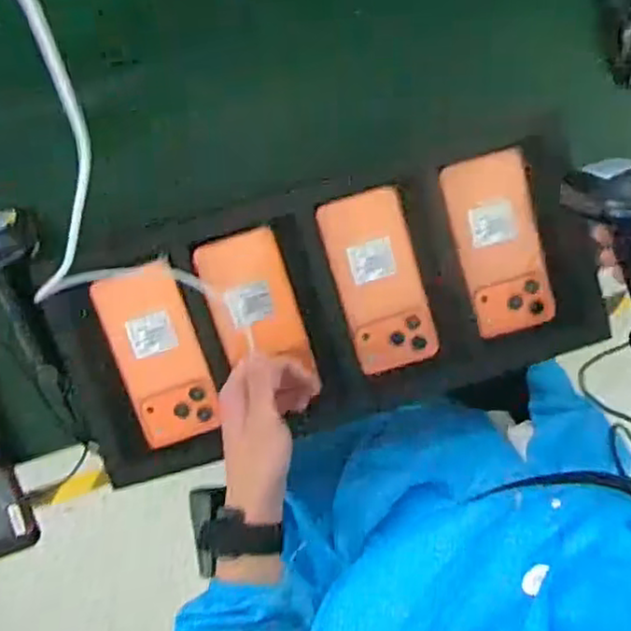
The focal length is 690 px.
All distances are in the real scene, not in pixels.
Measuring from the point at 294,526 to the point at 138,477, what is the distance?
0.15 m

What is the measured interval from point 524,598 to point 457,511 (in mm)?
117

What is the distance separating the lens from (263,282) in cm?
63.4

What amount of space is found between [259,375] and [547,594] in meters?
0.27

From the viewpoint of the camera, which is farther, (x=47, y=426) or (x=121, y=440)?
(x=47, y=426)

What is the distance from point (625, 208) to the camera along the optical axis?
56.1cm

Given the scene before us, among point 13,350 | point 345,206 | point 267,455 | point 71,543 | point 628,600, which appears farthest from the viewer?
point 71,543

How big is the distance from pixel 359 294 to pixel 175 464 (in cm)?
23.6

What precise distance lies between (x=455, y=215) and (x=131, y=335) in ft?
1.04

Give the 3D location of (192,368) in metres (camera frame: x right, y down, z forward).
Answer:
(-0.114, 0.049, 0.636)

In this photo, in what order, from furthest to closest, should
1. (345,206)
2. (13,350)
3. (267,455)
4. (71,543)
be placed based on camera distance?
(71,543), (13,350), (345,206), (267,455)

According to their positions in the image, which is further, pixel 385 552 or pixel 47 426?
pixel 47 426

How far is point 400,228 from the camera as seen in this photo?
0.63m

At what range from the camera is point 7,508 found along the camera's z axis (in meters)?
0.73

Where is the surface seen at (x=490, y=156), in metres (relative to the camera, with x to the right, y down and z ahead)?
(0.158, -0.144, 0.619)

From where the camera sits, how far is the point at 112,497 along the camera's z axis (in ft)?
2.64

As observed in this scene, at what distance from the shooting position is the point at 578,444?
63.0 cm

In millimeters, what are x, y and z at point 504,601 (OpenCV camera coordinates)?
(103, 156, 373)

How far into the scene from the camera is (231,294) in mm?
635

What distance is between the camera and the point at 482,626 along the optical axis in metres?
0.36

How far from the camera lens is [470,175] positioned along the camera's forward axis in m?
0.62

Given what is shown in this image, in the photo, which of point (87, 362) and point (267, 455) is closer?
point (267, 455)

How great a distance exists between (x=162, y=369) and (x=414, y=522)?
0.28m
